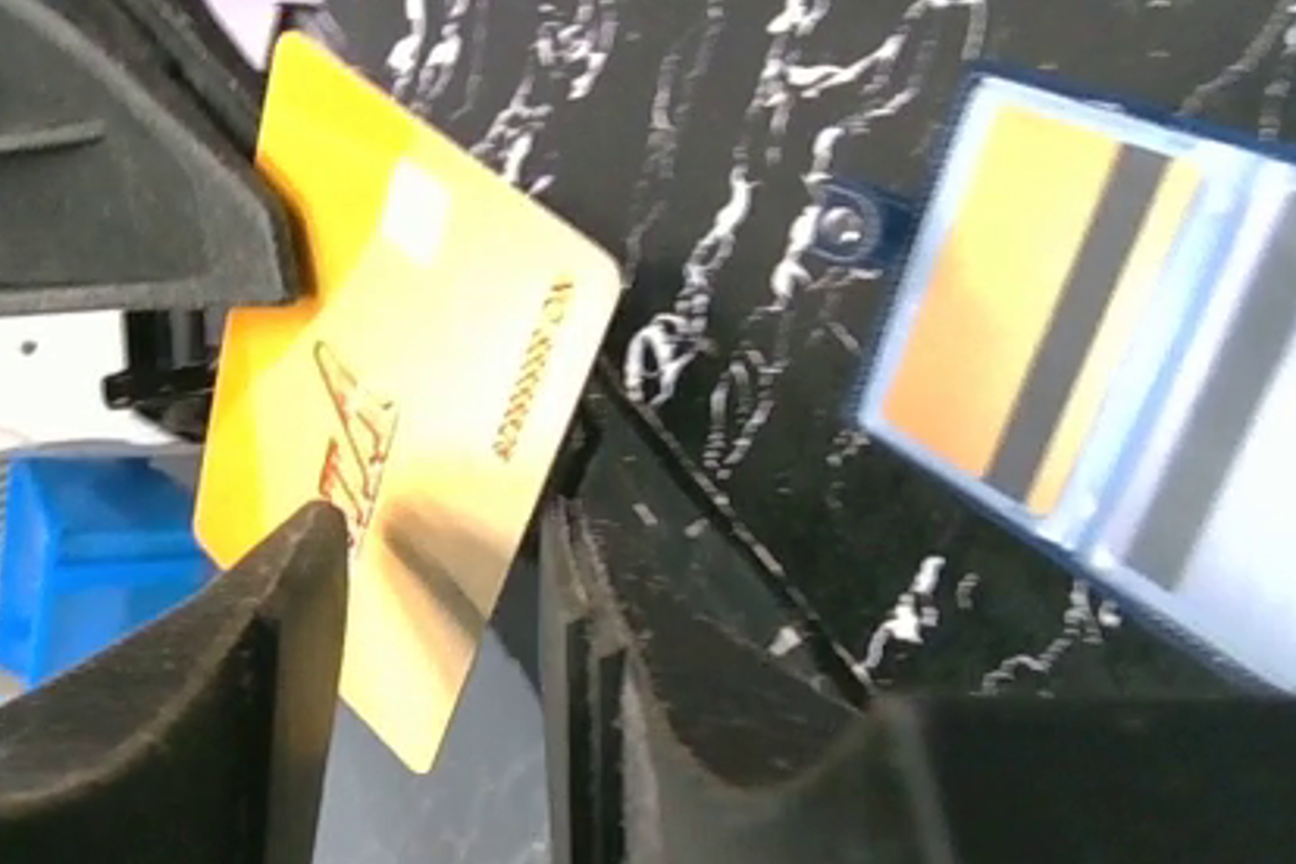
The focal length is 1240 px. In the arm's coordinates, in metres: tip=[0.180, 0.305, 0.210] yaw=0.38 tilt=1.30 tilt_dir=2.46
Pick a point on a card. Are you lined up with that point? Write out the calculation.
Card: pixel (414, 392)
Spot straight below the gripper: (442, 520)
Error right in the image ≈ 0.006 m, ignoring height (the point only appears left of the landing spot because of the viewpoint)
Error up in the image ≈ 0.015 m
Image right, in the arm's axes = (cos(yaw), sin(yaw)) = (cos(0.38), sin(0.38)) = (0.929, 0.371)
Image up, in the arm's axes = (-sin(yaw), cos(yaw)) = (-0.371, 0.929)
Move = error right × image right + error up × image up = 0.006 × (0.929, 0.371) + 0.015 × (-0.371, 0.929) = (0.000, 0.016) m
New position = tip + move = (0.180, 0.305) + (0.000, 0.016) = (0.180, 0.321) m
Distance to move = √(0.000² + 0.016²) = 0.016 m
Lined up (within 0.02 m)? 0.016 < 0.02, so yes
